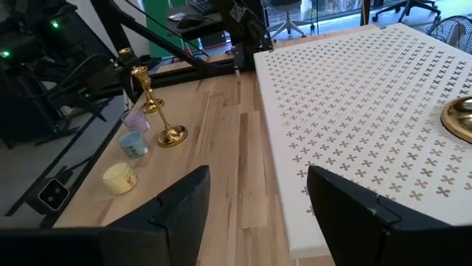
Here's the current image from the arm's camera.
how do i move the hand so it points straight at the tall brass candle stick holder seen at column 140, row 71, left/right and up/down 194mm to the left, 9mm up
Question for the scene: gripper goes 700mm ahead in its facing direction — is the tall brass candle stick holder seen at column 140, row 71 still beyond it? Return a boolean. False
